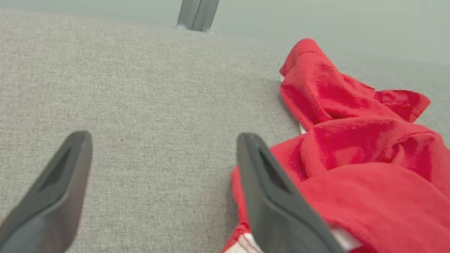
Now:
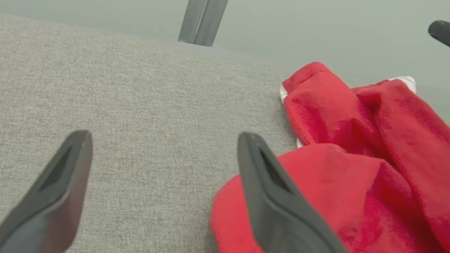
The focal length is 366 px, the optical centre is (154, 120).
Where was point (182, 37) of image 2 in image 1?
[180, 21]
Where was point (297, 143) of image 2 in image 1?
[301, 125]
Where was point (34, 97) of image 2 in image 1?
[58, 93]
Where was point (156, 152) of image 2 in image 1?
[175, 140]
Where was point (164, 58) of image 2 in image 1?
[171, 48]
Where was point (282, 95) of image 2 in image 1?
[281, 78]
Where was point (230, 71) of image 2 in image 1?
[234, 58]
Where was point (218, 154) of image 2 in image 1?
[230, 139]
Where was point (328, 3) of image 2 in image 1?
out of view
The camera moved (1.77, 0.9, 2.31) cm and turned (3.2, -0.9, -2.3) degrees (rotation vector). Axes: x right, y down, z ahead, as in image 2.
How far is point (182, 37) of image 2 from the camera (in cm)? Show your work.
In image 1: (180, 21)
Lens distortion: small
Corrected for the turn = (180, 21) rotated by (-3.2, 0.9, 2.3) degrees = (189, 44)
Disparity in x = 189 - 182 = 7 px, too small to triangulate
Depth by eye ≈ 73.8 cm
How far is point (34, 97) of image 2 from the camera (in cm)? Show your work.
In image 1: (58, 93)
Lens distortion: small
Corrected for the turn = (58, 93) rotated by (-3.2, 0.9, 2.3) degrees = (65, 110)
Disparity in x = 65 - 34 = 31 px
Pixels from centre = 65 - 154 = -89 px
Depth = (focal length * move right - pixels from centre * move ahead) / disparity = (366 * 1.77 - (-89) * 2.31) / 31 = (647.82 - (-205.59)) / 31 = 853.41 / 31 = 27.5 cm
